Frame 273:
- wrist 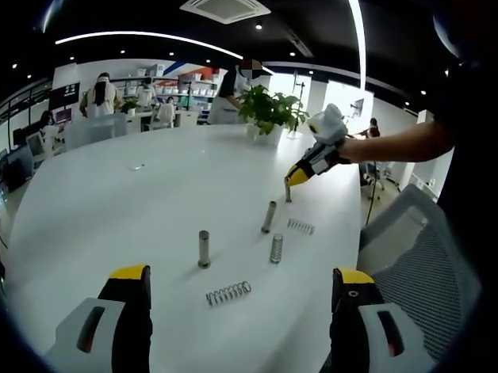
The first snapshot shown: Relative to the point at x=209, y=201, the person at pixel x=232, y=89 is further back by 1045 mm.
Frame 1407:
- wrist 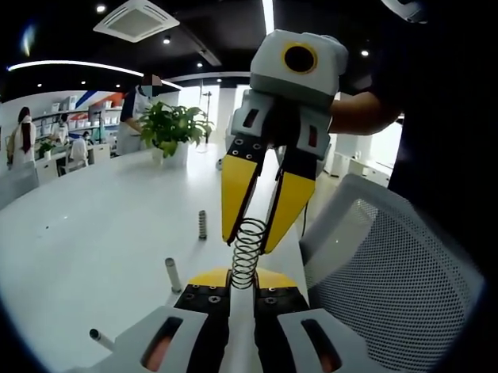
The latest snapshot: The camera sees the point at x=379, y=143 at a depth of 3277 mm.
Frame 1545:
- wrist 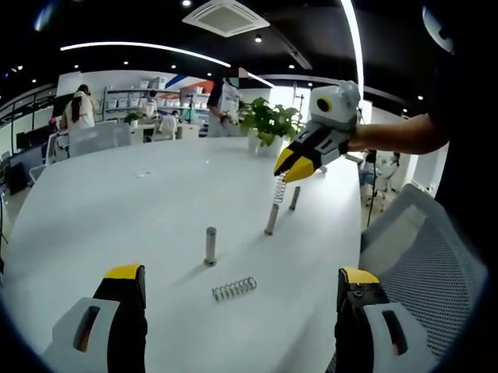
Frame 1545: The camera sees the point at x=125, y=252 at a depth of 181 mm.
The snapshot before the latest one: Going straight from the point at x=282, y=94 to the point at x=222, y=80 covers 5651 mm.
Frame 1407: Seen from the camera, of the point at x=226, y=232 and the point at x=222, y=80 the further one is the point at x=222, y=80.
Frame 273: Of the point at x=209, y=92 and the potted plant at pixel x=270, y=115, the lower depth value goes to the potted plant at pixel x=270, y=115.
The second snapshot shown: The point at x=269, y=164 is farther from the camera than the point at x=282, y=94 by 867 mm.
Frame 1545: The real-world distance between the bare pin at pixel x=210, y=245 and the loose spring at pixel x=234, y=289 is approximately 61 mm.
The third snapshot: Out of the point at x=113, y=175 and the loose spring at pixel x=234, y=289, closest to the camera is the loose spring at pixel x=234, y=289.
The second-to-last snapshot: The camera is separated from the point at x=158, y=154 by 745 mm.
